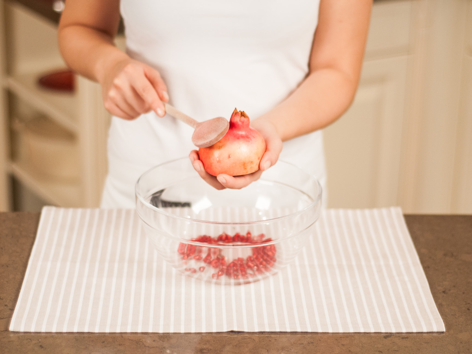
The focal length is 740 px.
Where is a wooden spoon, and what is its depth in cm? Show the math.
Location: (202, 128)
Edges: (165, 112), (222, 136)
Size in pixels = √((222 − 165)² + (136 − 112)²) = 62 px
Real size ≈ 8.9 cm
Distance = focal length × real size ÷ size in pixels = 740 × 8.9 ÷ 62 = 106.2 cm
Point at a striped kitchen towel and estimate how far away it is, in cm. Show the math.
Location: (165, 299)
Edges: (26, 279), (426, 282)
Size in pixels = √((426 − 26)² + (282 − 279)²) = 400 px
Real size ≈ 56.7 cm
Distance = focal length × real size ÷ size in pixels = 740 × 56.7 ÷ 400 = 104.9 cm
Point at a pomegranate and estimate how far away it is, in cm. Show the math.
Location: (235, 149)
Edges: (210, 173), (255, 129)
Size in pixels = √((255 − 210)² + (173 − 129)²) = 63 px
Real size ≈ 9.0 cm
Distance = focal length × real size ÷ size in pixels = 740 × 9.0 ÷ 63 = 105.7 cm
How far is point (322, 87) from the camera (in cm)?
129.8
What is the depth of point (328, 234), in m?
1.189
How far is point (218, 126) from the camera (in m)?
1.043
